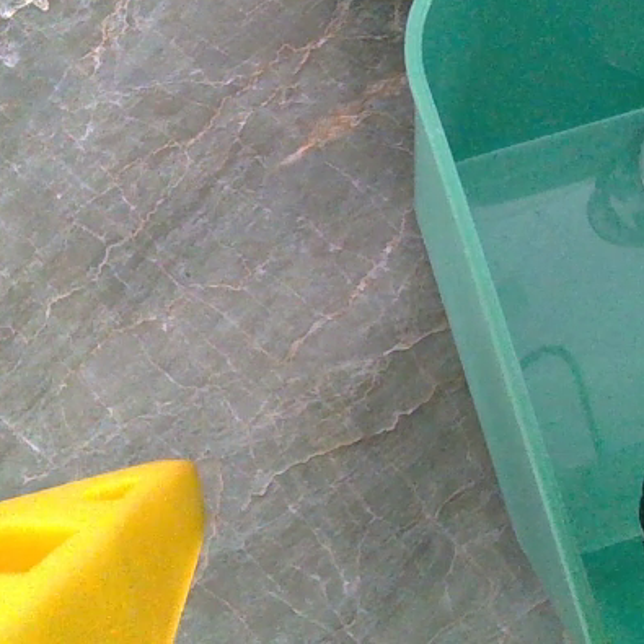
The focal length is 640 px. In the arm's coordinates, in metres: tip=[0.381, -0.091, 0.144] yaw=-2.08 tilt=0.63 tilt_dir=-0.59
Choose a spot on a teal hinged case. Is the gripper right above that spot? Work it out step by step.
Teal hinged case: pixel (454, 188)
Going straight down, the gripper lands at: (397, 419)
Error right in the image ~ 0.008 m
Error up in the image ~ 0.047 m
Image right, in the arm's axes = (cos(yaw), sin(yaw)) = (cos(-2.08), sin(-2.08)) = (-0.487, -0.873)
Image up, in the arm's axes = (-sin(yaw), cos(yaw)) = (0.873, -0.487)
Move = error right * image right + error up * image up = 0.008 * (-0.487, -0.873) + 0.047 * (0.873, -0.487) = (0.037, -0.030) m
Target = tip + move = (0.381, -0.091) + (0.037, -0.030) = (0.418, -0.121) m
Distance to move = sqrt(0.037**2 + (-0.030)**2) = 0.048 m
Lined up (within 0.02 m)? 0.048 >= 0.02, so no
